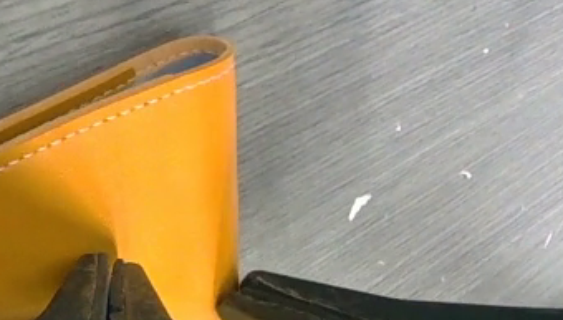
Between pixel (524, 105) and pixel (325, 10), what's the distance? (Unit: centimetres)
Around 13.8 centimeters, point to point.

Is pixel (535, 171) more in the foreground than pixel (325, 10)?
No.

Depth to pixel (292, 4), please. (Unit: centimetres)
Roughly 17.6 centimeters.

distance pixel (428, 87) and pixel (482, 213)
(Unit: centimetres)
About 9.4 centimeters, straight-line.

